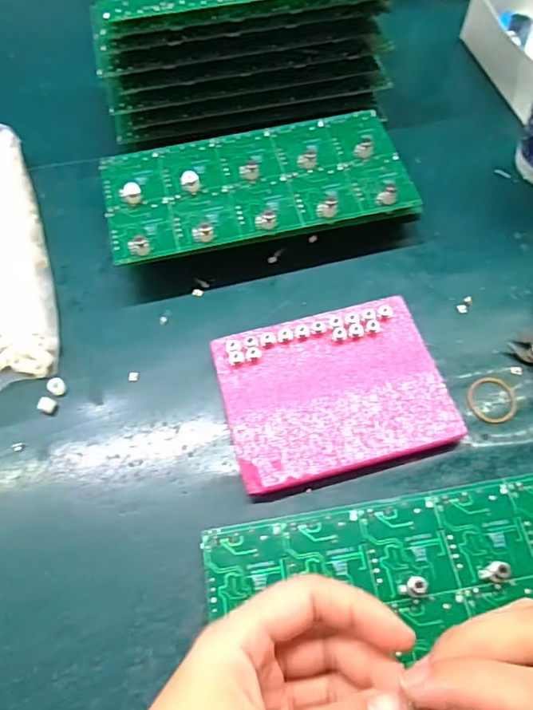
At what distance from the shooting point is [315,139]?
414mm

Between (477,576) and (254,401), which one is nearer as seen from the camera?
(477,576)

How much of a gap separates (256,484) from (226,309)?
13.5cm

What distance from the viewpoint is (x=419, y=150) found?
1.530ft

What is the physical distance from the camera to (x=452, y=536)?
0.958 feet

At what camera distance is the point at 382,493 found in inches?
12.38

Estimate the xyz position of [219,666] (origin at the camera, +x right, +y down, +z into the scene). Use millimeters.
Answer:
(-17, 115, 191)

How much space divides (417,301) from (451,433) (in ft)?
0.36

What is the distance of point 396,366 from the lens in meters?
0.34

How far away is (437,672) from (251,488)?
15.2cm

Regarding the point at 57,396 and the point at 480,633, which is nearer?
the point at 480,633

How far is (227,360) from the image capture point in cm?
34.7

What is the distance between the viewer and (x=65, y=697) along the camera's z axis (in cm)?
26.7

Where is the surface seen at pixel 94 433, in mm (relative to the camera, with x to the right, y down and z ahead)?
(-112, 51, 337)

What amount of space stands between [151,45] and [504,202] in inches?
12.12

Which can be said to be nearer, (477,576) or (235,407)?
(477,576)

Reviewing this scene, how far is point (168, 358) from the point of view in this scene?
36.2 cm

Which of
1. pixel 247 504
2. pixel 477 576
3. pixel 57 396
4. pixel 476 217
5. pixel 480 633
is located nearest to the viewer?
pixel 480 633

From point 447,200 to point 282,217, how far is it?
0.15 metres

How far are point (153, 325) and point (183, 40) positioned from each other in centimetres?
21.9

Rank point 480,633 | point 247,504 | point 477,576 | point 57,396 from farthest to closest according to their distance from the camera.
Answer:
point 57,396 → point 247,504 → point 477,576 → point 480,633

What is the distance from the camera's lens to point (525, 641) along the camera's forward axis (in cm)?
17.8

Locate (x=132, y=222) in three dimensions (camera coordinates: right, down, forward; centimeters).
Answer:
(-9.8, -9.6, 37.4)
